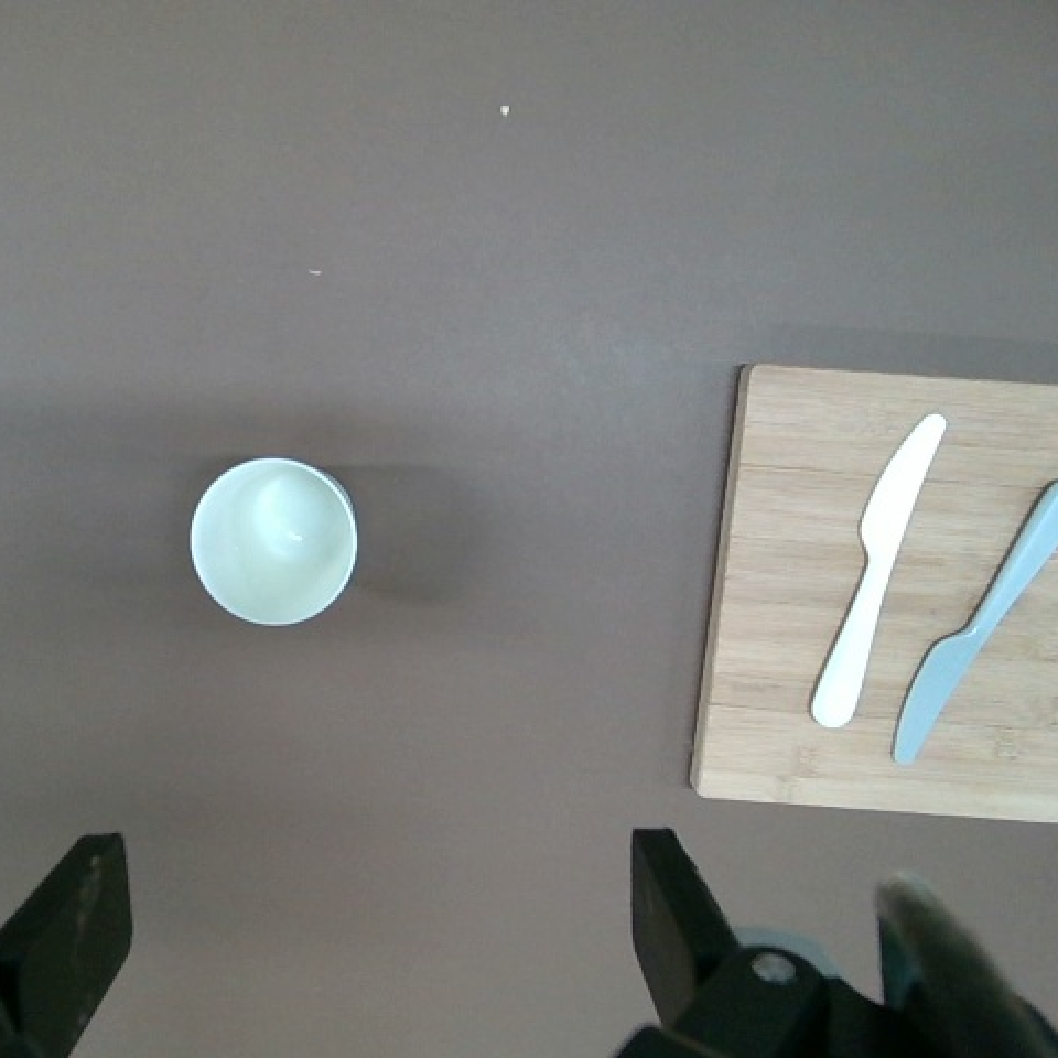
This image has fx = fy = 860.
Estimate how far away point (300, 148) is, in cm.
43.6
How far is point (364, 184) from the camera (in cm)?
43.7
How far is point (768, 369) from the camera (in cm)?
43.4
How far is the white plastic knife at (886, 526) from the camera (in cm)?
45.3
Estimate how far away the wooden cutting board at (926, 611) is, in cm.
46.9
